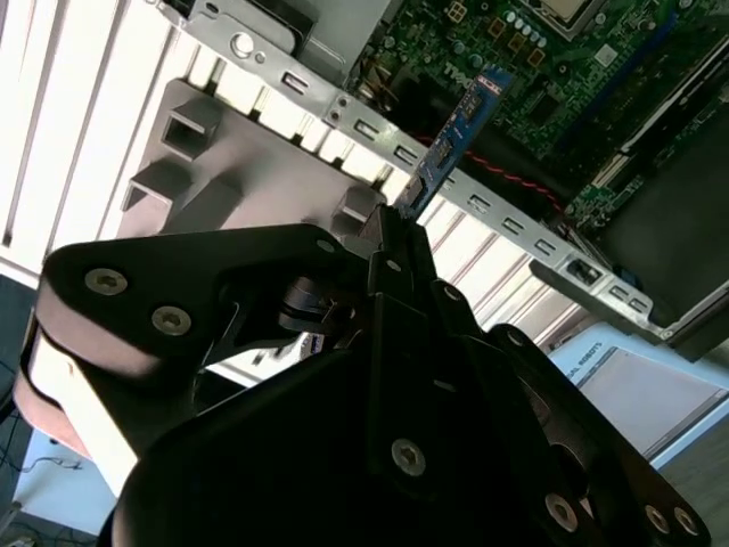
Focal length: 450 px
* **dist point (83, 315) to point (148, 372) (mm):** 13
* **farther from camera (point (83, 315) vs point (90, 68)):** point (90, 68)
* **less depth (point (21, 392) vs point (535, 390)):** point (21, 392)
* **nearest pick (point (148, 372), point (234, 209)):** point (148, 372)
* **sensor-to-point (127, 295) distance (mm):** 76
